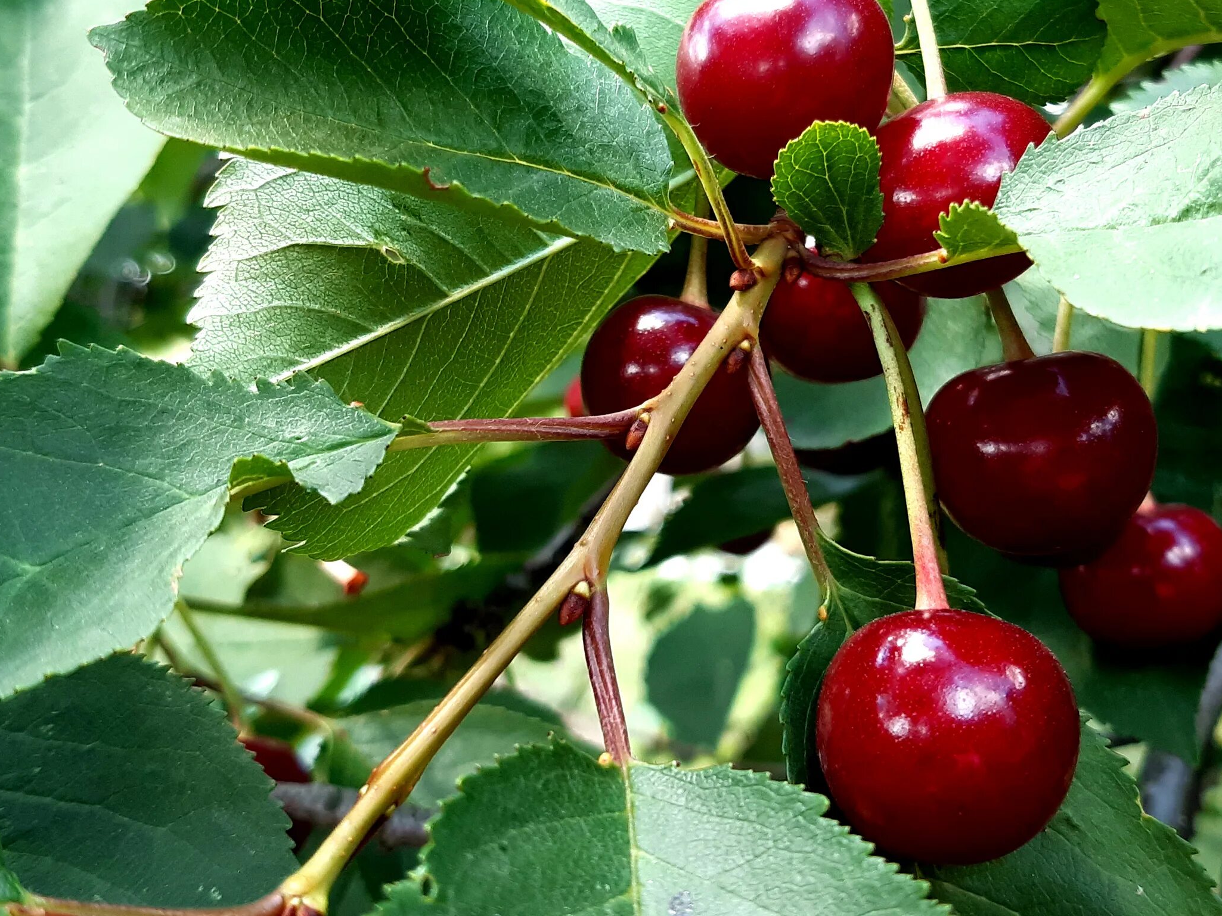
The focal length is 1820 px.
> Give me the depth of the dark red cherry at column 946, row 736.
approx. 125 millimetres
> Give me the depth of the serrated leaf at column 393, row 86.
approx. 137 millimetres
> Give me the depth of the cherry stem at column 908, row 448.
approx. 143 millimetres
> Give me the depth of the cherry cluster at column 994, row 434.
approx. 152 millimetres
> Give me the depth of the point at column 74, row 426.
approx. 129 millimetres
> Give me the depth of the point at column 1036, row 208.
approx. 130 millimetres
